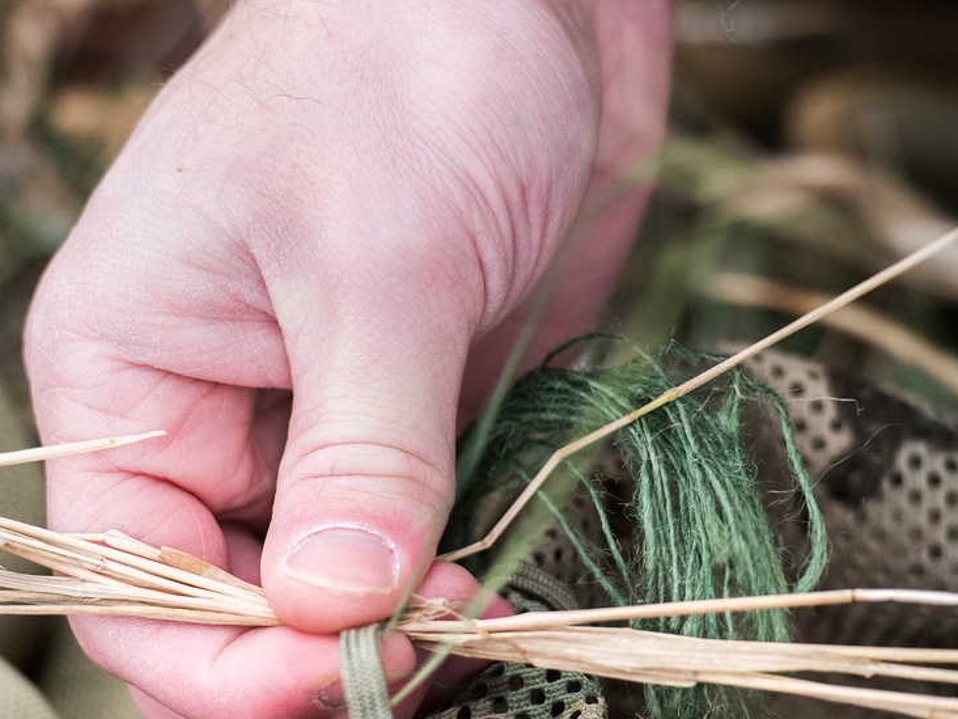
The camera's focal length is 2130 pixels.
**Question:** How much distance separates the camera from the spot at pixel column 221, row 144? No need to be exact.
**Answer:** ~314 mm

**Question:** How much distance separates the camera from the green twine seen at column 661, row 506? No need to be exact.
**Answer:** ~297 mm

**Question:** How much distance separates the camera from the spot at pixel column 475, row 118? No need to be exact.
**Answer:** ~322 mm

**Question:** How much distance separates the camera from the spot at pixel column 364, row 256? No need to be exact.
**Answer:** ~304 mm

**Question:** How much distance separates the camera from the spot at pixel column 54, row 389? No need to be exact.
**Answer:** ~315 mm

